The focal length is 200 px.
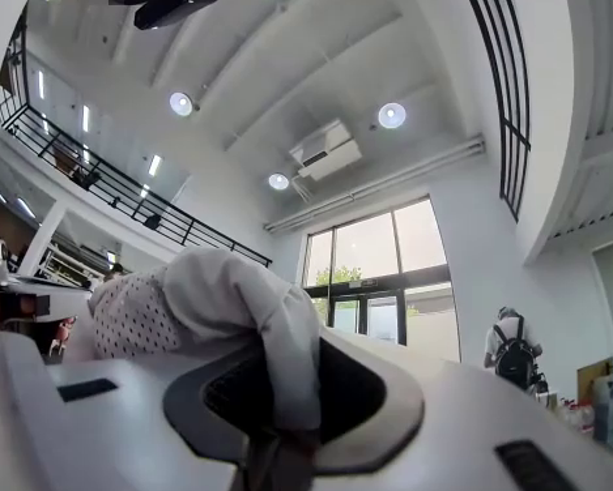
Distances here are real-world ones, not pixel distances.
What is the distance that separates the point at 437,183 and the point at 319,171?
2.72 m

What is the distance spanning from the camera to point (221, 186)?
18.171 ft

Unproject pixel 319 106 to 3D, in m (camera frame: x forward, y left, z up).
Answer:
(3.949, -0.315, 3.220)

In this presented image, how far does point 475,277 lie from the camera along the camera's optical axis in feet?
8.69

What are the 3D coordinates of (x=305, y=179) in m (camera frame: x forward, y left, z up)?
(5.564, 0.036, 1.932)

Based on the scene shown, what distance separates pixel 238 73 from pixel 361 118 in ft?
10.07

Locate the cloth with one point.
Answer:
[230,298]

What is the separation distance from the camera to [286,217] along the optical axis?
5.81 m

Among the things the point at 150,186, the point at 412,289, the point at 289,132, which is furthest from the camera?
the point at 150,186

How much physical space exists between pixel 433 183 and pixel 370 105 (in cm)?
223.1

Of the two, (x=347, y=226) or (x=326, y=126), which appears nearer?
(x=326, y=126)

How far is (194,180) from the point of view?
5008 mm

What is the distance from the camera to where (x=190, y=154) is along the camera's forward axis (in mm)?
4936

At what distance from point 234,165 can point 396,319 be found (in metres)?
6.13

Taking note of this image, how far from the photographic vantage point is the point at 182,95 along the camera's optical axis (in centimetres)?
287.0

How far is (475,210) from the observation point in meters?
2.98

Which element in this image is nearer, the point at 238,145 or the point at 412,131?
the point at 412,131

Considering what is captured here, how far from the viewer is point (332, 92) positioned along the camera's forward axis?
3606mm
